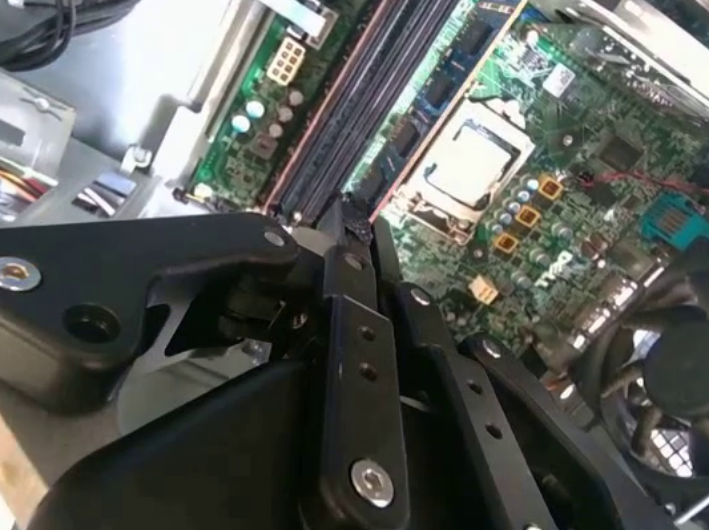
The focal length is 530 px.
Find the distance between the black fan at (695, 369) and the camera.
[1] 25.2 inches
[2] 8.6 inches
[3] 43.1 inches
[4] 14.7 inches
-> 2
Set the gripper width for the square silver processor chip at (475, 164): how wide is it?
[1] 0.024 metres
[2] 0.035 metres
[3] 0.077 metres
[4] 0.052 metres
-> 2
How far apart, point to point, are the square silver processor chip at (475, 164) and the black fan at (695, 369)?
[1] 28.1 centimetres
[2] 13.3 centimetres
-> 2
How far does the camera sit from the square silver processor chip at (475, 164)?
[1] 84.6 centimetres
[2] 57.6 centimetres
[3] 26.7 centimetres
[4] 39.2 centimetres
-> 3
